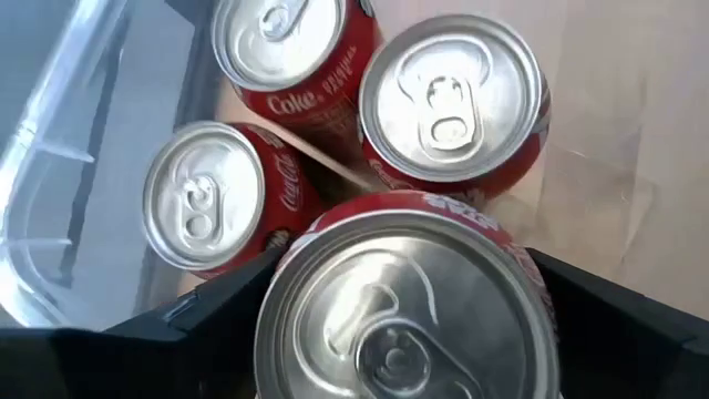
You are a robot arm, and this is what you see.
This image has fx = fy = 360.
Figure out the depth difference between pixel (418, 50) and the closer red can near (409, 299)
43 millimeters
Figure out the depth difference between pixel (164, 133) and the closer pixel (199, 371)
236 millimeters
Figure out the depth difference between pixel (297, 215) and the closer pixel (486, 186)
24 millimeters
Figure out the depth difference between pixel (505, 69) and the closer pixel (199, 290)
36 millimeters
